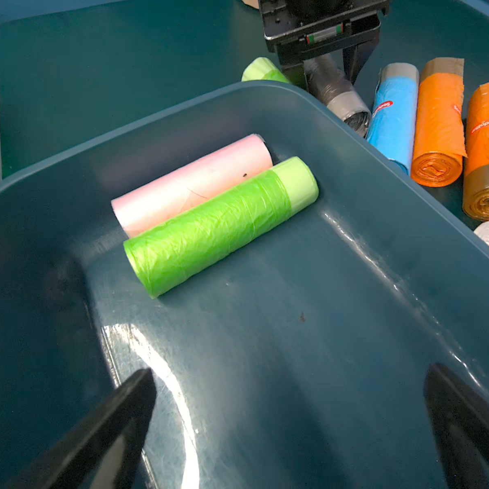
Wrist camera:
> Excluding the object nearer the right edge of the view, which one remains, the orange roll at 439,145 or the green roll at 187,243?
the green roll
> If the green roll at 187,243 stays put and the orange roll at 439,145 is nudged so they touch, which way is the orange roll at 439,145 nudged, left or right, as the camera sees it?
left
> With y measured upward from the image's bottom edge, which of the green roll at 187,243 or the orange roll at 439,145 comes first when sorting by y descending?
the orange roll
